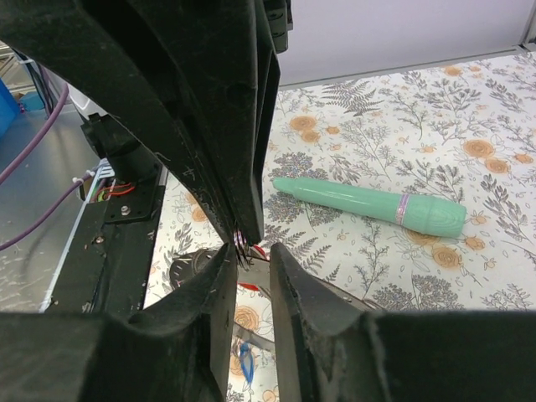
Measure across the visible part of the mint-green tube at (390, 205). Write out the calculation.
Physical span ≈ 22.9 cm
Opposite edges: (278, 177), (463, 223)
Span in pixels = √((463 - 278)² + (223 - 177)²) = 191 px
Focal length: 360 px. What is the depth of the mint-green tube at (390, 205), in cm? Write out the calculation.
Depth = focal length × physical span / span in pixels = 360 × 22.9 / 191 = 43.2 cm
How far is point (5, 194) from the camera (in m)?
0.61
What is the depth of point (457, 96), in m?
0.60
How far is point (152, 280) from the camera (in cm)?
44.2
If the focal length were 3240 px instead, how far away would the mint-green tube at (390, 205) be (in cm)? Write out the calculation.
Depth = focal length × physical span / span in pixels = 3240 × 22.9 / 191 = 388.5 cm
